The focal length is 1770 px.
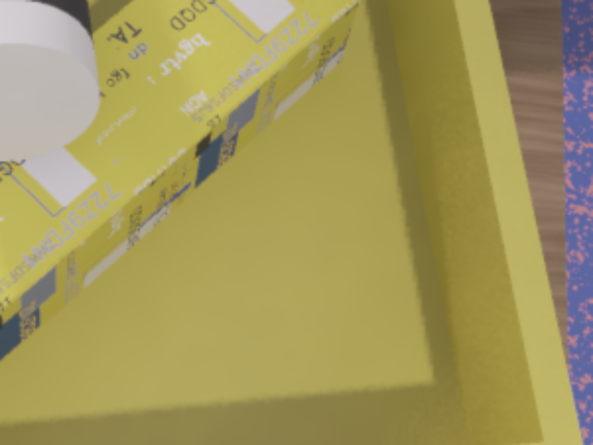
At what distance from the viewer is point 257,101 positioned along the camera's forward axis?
51.6 centimetres

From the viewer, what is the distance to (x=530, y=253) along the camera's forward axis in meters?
0.46

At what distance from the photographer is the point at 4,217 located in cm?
48.1

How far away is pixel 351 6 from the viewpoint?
521 millimetres

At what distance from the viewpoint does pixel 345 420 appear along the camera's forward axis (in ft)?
1.69
